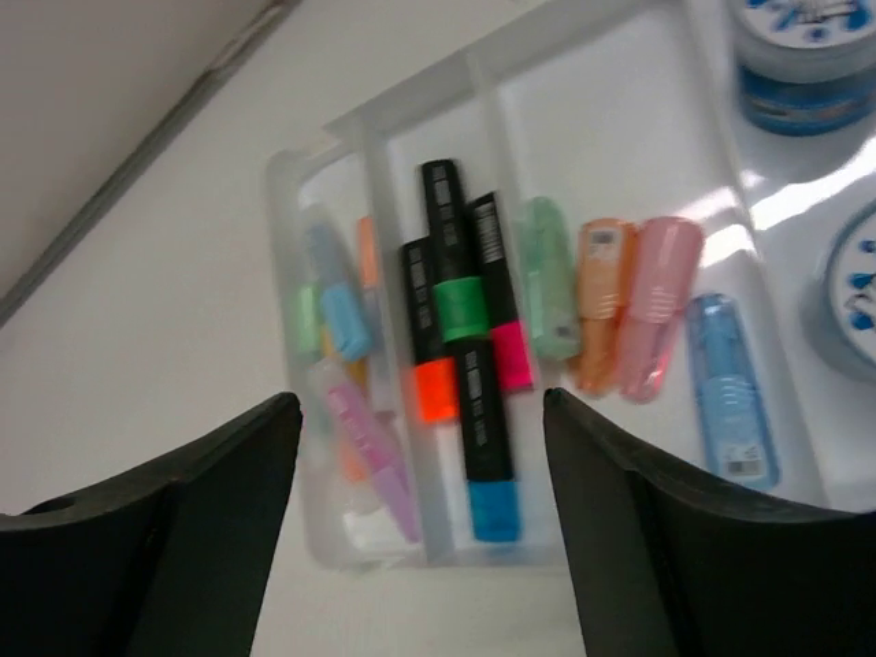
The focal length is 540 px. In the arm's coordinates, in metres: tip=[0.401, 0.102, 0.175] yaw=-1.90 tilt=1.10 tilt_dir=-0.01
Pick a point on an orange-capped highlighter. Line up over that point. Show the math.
Orange-capped highlighter: at (607, 240)
Where the gripper would land: (584, 403)
Error right in the image ≈ 0.019 m
Error up in the image ≈ 0.078 m
Image right, in the arm's axes = (cos(yaw), sin(yaw)) = (cos(-1.90), sin(-1.90)) = (-0.323, -0.946)
Image up, in the arm's axes = (-sin(yaw), cos(yaw)) = (0.946, -0.323)
Move = error right · image right + error up · image up = 0.019 · (-0.323, -0.946) + 0.078 · (0.946, -0.323) = (0.068, -0.043) m
Goal = tip + move = (0.401, 0.102) + (0.068, -0.043) = (0.469, 0.059) m
Distance to move = √(0.068² + (-0.043)²) = 0.080 m
Lined up before the move (within 0.02 m)? 0.080 ≥ 0.02, so no
